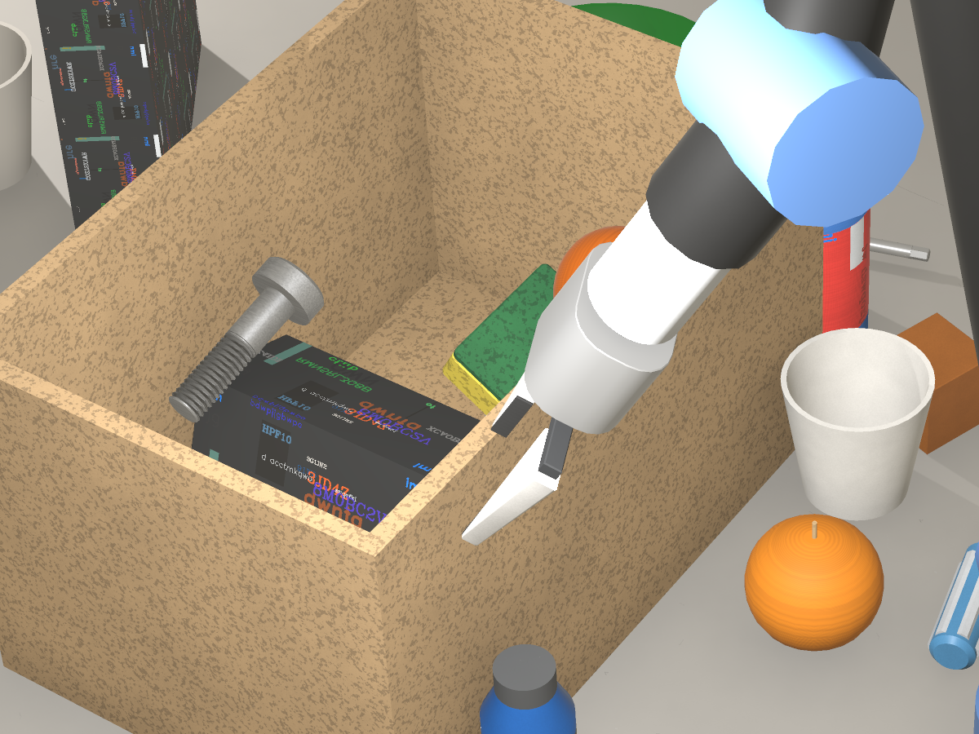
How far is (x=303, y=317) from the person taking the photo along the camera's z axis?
1.84 metres

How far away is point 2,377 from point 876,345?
1.576ft

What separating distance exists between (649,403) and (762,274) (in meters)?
0.10

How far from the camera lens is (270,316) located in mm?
1834

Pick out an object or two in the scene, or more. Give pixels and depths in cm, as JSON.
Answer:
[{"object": "bolt", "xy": [250, 333], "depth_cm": 182.9}]

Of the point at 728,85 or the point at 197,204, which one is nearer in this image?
the point at 728,85

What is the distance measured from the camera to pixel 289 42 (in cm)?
222.2

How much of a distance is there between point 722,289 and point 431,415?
0.561 ft

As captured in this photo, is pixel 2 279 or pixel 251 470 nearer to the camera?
pixel 251 470

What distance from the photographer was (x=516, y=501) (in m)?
1.39

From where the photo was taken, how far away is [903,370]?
187.9 centimetres

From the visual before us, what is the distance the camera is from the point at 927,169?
2.10 metres

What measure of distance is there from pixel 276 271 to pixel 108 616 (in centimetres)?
20.8

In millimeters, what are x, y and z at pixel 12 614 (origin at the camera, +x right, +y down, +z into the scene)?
(-241, 125, 1801)

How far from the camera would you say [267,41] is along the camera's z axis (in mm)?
2224

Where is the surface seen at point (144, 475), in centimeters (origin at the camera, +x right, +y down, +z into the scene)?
(-15.9, 5.0, 164.7)

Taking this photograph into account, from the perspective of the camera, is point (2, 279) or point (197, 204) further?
point (2, 279)

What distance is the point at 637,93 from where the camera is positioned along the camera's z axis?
1857mm
